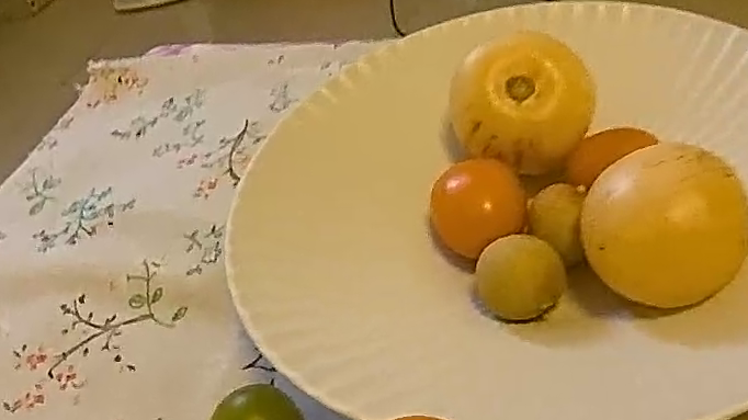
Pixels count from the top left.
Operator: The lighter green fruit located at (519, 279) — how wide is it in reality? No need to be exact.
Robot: 1 inch
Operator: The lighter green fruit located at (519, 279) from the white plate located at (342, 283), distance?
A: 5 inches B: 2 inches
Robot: B
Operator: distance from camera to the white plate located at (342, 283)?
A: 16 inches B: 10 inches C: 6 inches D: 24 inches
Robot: B
